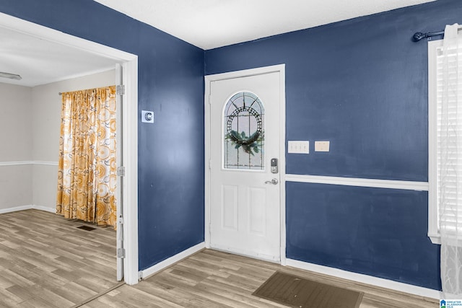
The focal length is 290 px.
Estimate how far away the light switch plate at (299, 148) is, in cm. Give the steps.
Edge pixels: (287, 147), (309, 147)
Physical span ~ 23.3 cm
Span in the image = 309 - 287 = 22 px
Depth = focal length * physical span / span in the image = 290 * 23.3 / 22 = 307.1 cm
